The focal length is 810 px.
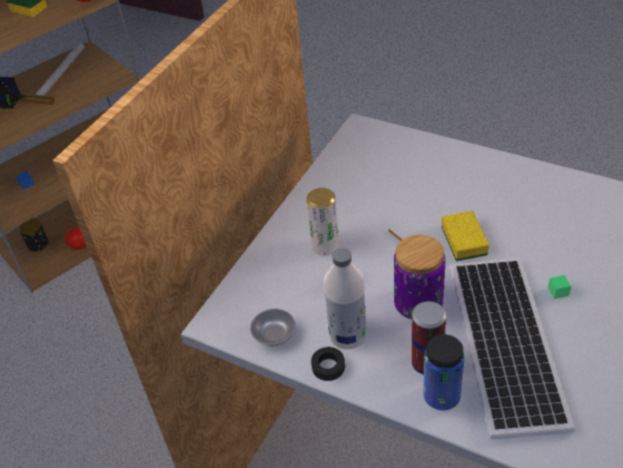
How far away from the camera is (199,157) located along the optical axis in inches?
61.56

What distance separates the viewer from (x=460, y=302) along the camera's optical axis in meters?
1.42

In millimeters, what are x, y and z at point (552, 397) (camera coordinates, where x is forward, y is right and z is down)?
(1268, 379, 256)

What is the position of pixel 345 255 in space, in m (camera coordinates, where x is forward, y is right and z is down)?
(1.263, 0.053, 0.034)

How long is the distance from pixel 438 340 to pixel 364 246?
1.206 feet

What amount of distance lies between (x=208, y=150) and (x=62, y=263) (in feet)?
4.75

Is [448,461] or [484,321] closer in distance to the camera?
[484,321]

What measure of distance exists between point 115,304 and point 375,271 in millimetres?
481

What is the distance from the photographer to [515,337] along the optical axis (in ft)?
4.46

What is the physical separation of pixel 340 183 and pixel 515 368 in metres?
0.56

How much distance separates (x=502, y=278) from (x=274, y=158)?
2.091ft

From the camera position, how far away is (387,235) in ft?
5.15

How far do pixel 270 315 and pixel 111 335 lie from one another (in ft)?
4.34

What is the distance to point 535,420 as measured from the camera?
1.24m

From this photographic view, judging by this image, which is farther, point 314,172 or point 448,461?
point 448,461

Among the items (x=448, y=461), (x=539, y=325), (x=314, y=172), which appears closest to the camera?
(x=539, y=325)

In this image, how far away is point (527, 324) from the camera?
137.1cm

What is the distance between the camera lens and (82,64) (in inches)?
105.80

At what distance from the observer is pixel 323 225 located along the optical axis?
1.48 m

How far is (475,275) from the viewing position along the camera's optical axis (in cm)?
145.7

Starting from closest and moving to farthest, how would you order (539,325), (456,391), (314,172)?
(456,391)
(539,325)
(314,172)

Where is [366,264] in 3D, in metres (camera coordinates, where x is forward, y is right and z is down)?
(1.520, 0.104, 0.058)

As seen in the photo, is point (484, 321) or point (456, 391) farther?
point (484, 321)
